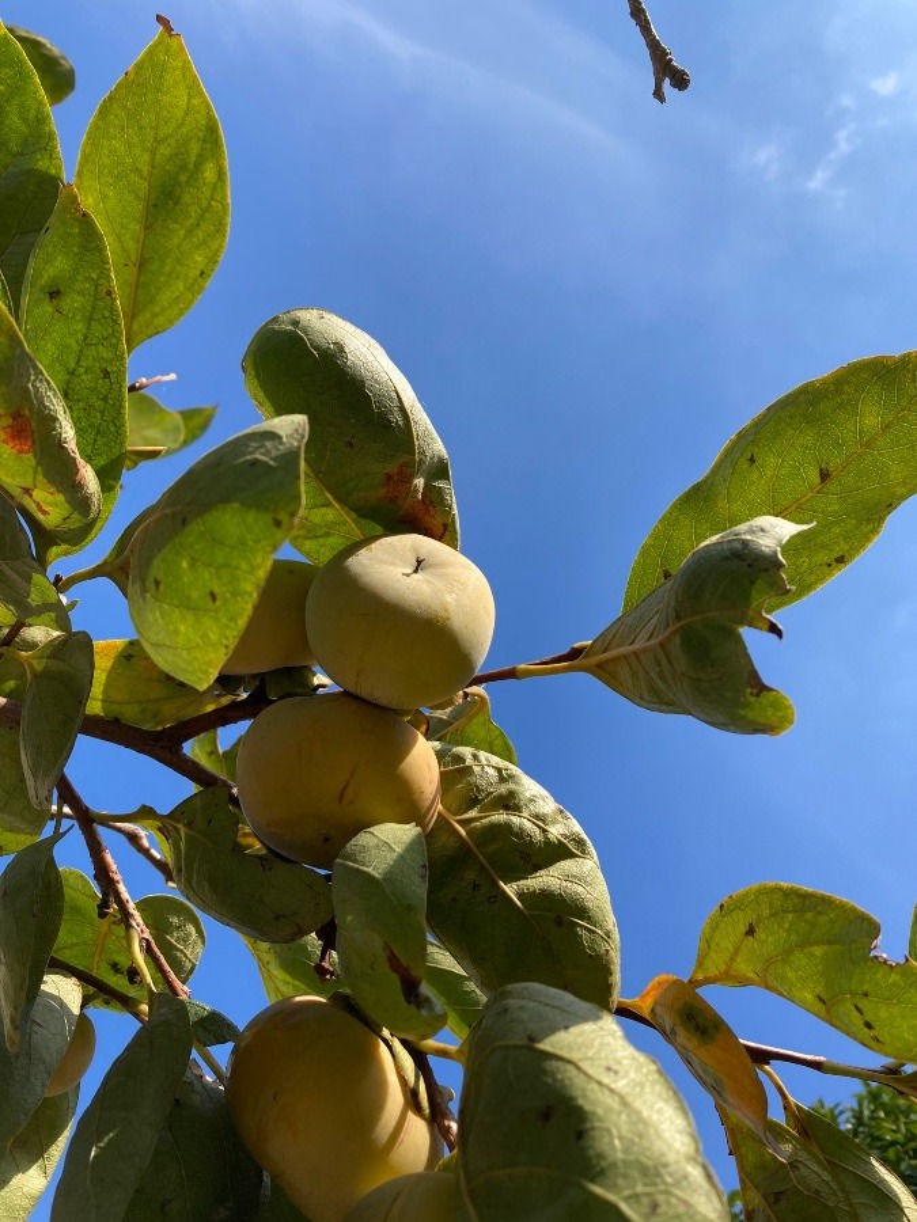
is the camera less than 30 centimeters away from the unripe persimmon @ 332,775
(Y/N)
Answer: N
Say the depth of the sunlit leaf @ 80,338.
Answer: 59.0 centimeters
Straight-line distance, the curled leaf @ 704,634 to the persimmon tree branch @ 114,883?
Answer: 23.6 centimeters
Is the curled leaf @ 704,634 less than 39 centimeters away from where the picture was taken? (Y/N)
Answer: N
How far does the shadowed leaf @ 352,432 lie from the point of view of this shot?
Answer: 60.0 centimeters
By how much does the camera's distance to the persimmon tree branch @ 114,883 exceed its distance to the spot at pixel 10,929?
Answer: 10.2 centimeters
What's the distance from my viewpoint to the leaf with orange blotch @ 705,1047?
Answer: 58.9 centimeters
